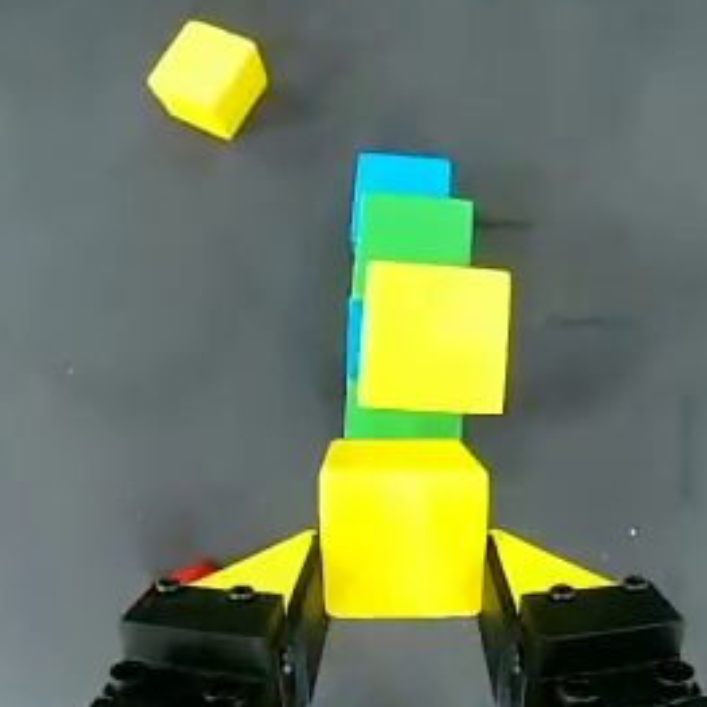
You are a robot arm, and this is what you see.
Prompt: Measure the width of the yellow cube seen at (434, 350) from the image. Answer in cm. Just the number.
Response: 2.8

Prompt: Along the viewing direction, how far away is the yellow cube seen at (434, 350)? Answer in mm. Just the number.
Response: 112

